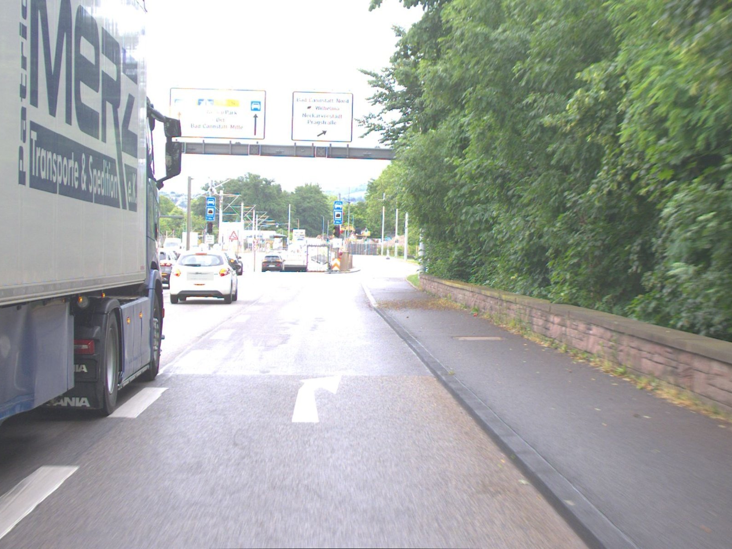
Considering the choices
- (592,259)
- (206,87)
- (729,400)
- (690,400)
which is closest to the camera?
(729,400)

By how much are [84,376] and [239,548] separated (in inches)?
201

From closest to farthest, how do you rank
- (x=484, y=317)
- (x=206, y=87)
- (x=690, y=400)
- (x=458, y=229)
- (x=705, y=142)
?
(x=690, y=400) → (x=705, y=142) → (x=484, y=317) → (x=458, y=229) → (x=206, y=87)

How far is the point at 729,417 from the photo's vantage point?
13.4m

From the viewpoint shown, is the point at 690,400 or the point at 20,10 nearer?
the point at 20,10

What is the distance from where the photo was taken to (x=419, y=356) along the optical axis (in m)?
21.8

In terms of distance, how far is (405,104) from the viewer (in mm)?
53728

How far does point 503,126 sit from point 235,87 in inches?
1562

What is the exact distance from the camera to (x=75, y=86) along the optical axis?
36.2 feet

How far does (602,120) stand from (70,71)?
11.3 meters

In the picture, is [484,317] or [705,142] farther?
[484,317]

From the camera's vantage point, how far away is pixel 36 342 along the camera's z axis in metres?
10.2

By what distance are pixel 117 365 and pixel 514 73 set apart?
1376 centimetres

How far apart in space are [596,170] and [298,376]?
27.3 ft

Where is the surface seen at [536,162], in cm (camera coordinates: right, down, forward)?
(300, -196, 2769)

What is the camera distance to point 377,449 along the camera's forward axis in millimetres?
11905

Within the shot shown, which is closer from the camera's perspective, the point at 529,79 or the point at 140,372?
the point at 140,372

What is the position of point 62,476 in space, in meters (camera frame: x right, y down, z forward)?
(-1.99, 1.32, 10.29)

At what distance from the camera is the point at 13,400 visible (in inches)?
376

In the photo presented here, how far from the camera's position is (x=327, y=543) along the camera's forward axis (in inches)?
323

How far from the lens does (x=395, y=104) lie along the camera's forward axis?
2114 inches

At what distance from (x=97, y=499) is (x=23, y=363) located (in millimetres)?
1026

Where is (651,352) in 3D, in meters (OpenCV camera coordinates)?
(3.04, 0.82, 16.76)
